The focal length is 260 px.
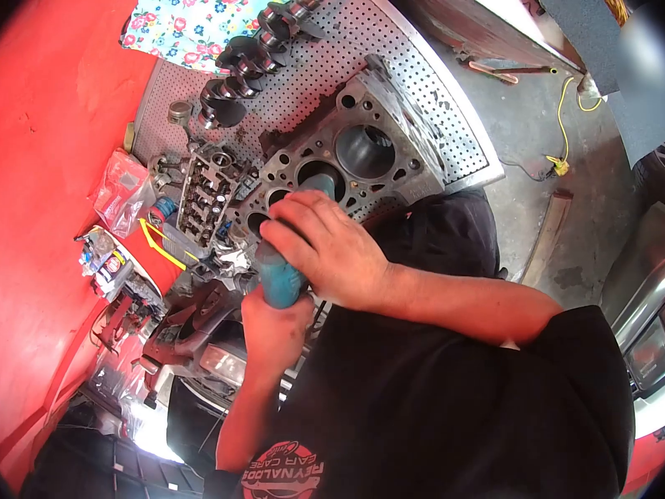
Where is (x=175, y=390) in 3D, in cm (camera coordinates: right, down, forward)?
(-143.3, 126.6, 174.5)

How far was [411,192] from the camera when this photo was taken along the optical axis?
0.300m

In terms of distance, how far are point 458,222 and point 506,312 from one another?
0.256 meters

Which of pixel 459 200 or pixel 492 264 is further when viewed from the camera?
pixel 459 200

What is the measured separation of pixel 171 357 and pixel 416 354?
280.0 cm

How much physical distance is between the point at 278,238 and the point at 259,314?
8.7 centimetres

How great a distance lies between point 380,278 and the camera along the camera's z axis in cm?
26.1

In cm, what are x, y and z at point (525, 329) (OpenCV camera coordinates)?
(21.0, 8.5, 20.9)

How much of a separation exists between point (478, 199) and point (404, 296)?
38.7 cm

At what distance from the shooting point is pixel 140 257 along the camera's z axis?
92.2 centimetres

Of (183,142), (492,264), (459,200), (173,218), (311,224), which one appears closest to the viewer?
(311,224)

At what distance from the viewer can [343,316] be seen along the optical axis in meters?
0.303

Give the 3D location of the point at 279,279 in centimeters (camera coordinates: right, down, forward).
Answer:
(-5.0, 2.8, 23.9)

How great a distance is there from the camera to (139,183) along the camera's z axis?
0.757 m

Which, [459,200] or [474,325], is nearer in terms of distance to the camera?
[474,325]

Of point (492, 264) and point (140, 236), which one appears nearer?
point (492, 264)

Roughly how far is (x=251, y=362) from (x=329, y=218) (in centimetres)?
17.1

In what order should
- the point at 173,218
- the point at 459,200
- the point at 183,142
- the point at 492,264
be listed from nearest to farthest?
the point at 492,264
the point at 459,200
the point at 183,142
the point at 173,218

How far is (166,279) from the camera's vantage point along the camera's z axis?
1.059 metres

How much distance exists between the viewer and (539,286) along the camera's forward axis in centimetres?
128.8

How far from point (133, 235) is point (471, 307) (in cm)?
121.0

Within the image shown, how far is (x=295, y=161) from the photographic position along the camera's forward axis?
0.331m

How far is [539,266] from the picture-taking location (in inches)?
46.89
